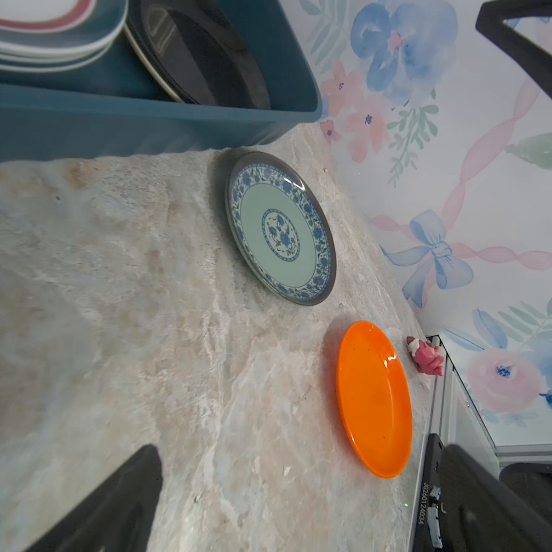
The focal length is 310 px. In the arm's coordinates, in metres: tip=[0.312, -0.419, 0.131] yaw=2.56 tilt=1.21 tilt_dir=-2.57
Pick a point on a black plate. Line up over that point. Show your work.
Black plate: pixel (189, 47)
Spot straight below the gripper: (141, 468)
Gap right in the image ≈ -0.052 m (measured parallel to the ground, though from here the point appears right of the landing spot)
Gap up in the image ≈ 0.295 m
Image right, in the arm's axes = (cos(yaw), sin(yaw)) = (cos(2.56), sin(2.56)) = (-0.836, 0.549)
Image up, in the arm's axes = (-sin(yaw), cos(yaw)) = (-0.549, -0.836)
Move = gap right · image right + gap up · image up = -0.052 · (-0.836, 0.549) + 0.295 · (-0.549, -0.836) = (-0.118, -0.275) m
New position = tip + move = (0.312, -0.419) + (-0.118, -0.275) = (0.194, -0.694) m
Distance to move = √((-0.118)² + (-0.275)²) = 0.299 m
Lined up before the move (within 0.02 m)? 0.299 ≥ 0.02, so no
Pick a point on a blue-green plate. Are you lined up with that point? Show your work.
Blue-green plate: pixel (278, 223)
Spot straight below the gripper: (141, 468)
Gap right in the image ≈ 0.084 m
Gap up in the image ≈ 0.212 m
Image right, in the arm's axes = (cos(yaw), sin(yaw)) = (cos(2.56), sin(2.56)) = (-0.836, 0.549)
Image up, in the arm's axes = (-sin(yaw), cos(yaw)) = (-0.549, -0.836)
Move = gap right · image right + gap up · image up = 0.084 · (-0.836, 0.549) + 0.212 · (-0.549, -0.836) = (-0.187, -0.131) m
New position = tip + move = (0.312, -0.419) + (-0.187, -0.131) = (0.125, -0.550) m
Distance to move = √((-0.187)² + (-0.131)²) = 0.228 m
Lined up (within 0.02 m)? 0.228 ≥ 0.02, so no
